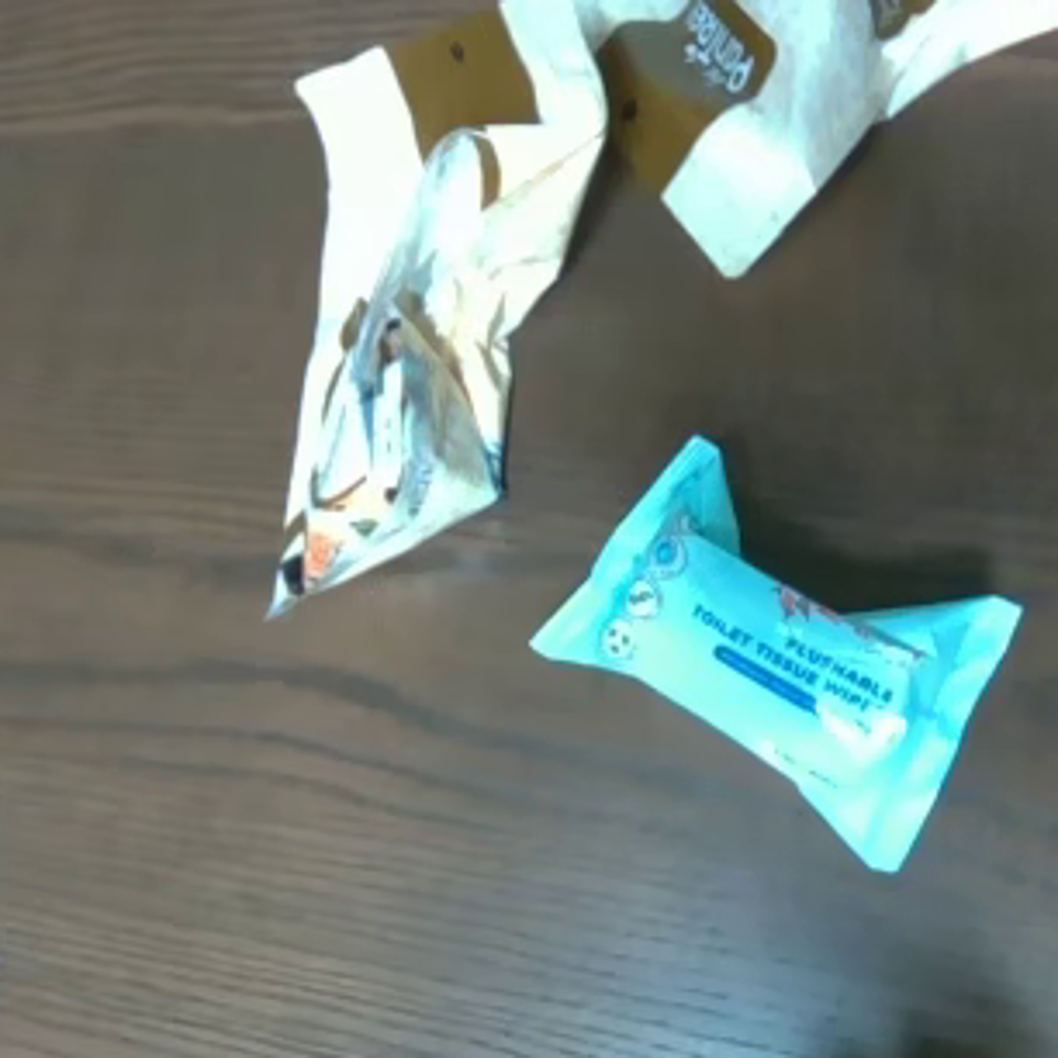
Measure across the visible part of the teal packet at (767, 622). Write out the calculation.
Actual size ≈ 12.0 cm
Endpoints: (619, 526), (958, 746)
Apparent size = √((958 − 619)² + (746 − 526)²) = 404 px
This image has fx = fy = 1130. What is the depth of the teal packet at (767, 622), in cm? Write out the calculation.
Depth = focal length × actual size / apparent size = 1130 × 12.0 / 404 = 33.6 cm
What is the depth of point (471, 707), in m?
0.391
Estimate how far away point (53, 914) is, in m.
0.422
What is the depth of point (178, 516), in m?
0.445
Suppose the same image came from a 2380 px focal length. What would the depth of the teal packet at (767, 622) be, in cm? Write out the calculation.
Depth = focal length × actual size / apparent size = 2380 × 12.0 / 404 = 70.7 cm
